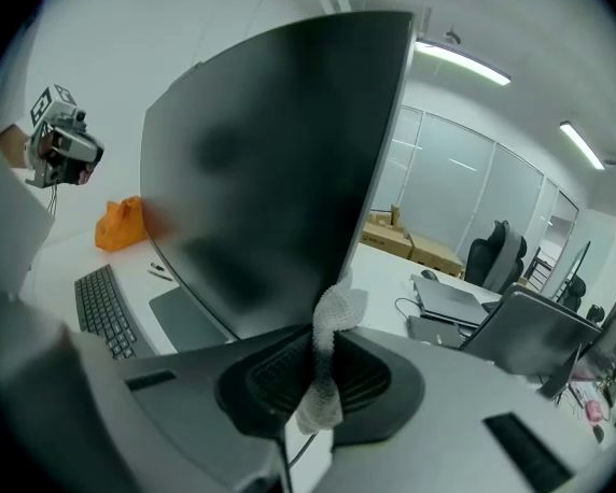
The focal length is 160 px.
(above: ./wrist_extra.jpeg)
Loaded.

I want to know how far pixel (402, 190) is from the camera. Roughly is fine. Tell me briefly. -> 2.1 m, roughly.
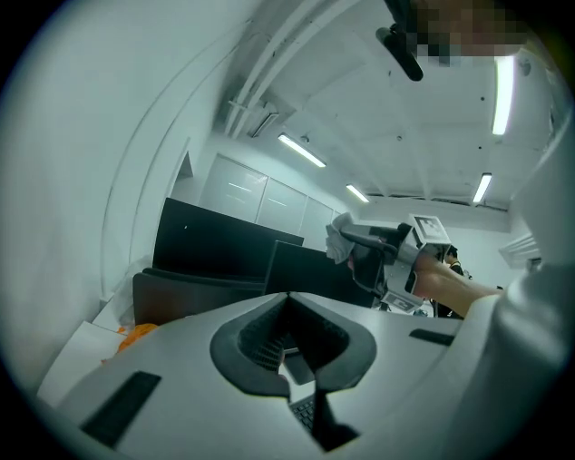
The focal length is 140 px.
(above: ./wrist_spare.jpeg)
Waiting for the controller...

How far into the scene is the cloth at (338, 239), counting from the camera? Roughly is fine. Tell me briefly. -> Its depth is about 0.3 m.
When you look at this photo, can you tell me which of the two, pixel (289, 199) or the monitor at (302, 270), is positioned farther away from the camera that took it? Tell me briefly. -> Pixel (289, 199) is further away.
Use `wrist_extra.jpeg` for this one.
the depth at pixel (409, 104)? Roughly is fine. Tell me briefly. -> The camera is 1.6 m from pixel (409, 104).
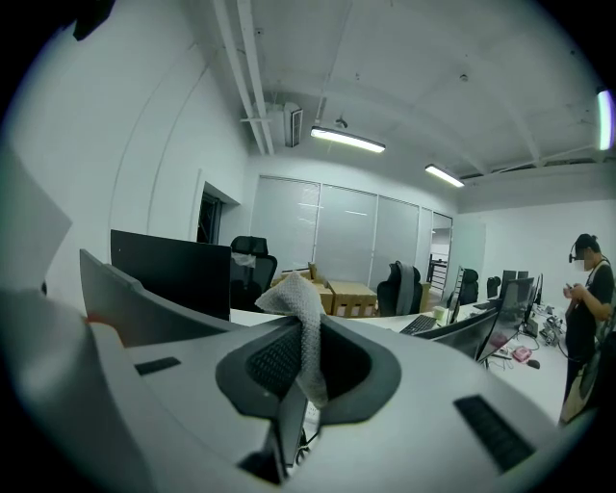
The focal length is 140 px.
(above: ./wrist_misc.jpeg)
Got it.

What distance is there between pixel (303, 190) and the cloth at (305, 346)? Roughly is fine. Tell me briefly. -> It comes to 2.8 m.
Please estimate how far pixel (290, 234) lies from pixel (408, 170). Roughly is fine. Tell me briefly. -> The distance is about 3.1 m.
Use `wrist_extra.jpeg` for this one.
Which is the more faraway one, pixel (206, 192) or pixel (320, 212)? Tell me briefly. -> Pixel (206, 192) lies farther out.
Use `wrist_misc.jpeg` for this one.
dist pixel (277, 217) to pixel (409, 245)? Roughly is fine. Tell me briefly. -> That's roughly 2.9 m.
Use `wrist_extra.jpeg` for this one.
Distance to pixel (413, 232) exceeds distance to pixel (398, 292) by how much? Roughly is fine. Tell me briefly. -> Roughly 1.7 m.
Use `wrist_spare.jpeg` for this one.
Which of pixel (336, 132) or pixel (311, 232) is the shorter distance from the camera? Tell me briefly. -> pixel (336, 132)
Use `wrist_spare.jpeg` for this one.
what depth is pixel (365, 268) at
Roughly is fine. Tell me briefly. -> The camera is 0.2 m from pixel (365, 268).
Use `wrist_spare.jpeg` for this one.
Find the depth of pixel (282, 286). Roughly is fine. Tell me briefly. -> The depth is 0.3 m.
